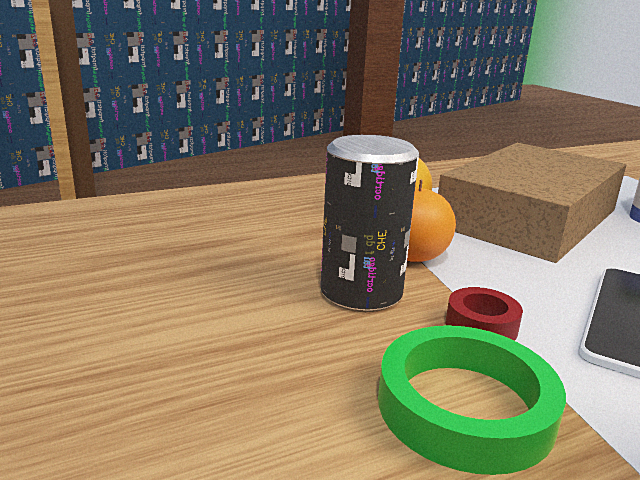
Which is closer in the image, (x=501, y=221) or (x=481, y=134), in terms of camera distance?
(x=501, y=221)

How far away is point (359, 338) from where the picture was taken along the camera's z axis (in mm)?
399

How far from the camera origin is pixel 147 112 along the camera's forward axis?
9.412 ft

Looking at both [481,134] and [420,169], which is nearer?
[420,169]

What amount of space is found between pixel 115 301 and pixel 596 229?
48.4 centimetres

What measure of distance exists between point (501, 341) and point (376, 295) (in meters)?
0.099

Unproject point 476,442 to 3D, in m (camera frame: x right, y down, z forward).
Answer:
(0.077, 0.100, 0.282)

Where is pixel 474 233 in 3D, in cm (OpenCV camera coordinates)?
(15.4, -0.6, 56.8)

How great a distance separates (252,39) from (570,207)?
2.914 metres

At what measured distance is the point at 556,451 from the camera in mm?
307

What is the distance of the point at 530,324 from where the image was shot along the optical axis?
0.424 meters

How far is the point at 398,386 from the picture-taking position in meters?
0.314

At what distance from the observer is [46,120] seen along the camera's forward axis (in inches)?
100.67

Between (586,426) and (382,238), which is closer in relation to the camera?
(586,426)

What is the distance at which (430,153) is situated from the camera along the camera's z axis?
11.122 ft

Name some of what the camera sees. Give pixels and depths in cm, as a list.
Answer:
- can (367, 220): 39.7 cm

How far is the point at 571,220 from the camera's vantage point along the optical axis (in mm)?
520

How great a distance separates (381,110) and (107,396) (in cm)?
324.6
